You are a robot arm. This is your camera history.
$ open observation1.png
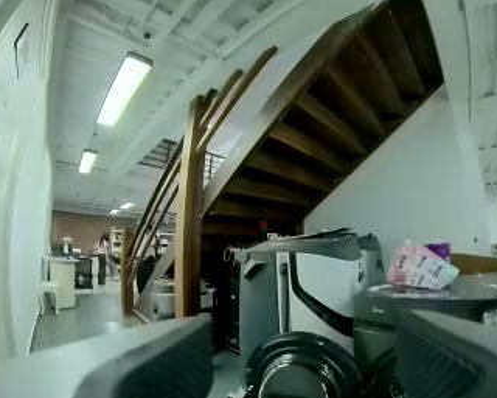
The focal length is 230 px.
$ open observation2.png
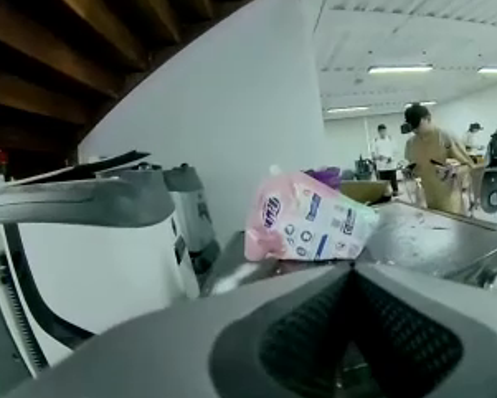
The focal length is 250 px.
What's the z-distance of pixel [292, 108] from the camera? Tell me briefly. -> Roughly 5.3 ft from the viewpoint.
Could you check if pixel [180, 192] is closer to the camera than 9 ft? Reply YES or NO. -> YES
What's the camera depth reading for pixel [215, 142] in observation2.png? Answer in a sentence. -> Its depth is about 5.5 ft.
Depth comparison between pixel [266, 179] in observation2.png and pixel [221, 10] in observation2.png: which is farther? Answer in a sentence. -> It would be pixel [221, 10] in observation2.png.
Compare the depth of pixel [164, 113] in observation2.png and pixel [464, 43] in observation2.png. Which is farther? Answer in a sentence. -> Pixel [464, 43] in observation2.png is further.
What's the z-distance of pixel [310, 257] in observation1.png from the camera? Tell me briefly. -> Estimated at 3.5 ft.
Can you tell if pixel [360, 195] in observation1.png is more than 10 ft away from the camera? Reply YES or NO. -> NO
